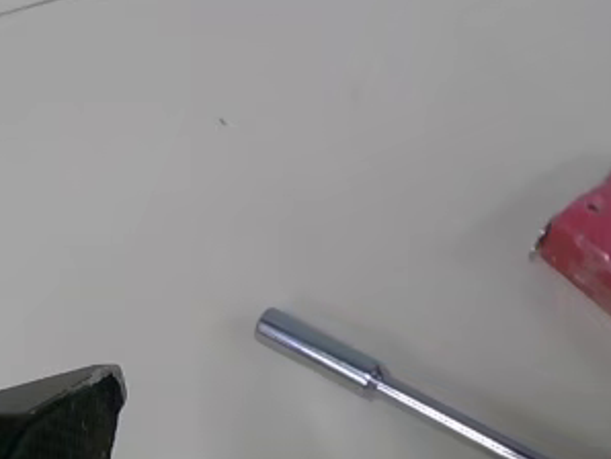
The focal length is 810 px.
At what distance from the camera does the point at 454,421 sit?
0.182 meters

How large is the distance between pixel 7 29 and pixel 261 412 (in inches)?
6.40

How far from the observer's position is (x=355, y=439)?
0.597 ft

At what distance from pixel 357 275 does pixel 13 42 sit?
14.2cm

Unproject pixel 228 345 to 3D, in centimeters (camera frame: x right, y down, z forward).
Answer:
(-1.9, 2.9, 19.8)

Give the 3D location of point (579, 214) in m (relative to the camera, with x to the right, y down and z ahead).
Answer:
(0.067, -0.004, 0.199)

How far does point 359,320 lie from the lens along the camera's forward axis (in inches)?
7.90

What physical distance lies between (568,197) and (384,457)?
0.092m

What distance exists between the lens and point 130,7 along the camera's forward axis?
0.910 feet

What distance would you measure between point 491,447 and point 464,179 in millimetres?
80

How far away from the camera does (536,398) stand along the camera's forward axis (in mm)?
187

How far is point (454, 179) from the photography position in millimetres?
227

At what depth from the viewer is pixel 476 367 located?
192mm

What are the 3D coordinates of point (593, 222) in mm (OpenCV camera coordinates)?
(70, -2, 197)

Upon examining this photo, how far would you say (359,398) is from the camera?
0.188 metres

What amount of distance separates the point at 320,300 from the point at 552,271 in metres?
0.061

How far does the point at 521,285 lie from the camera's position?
0.206 m
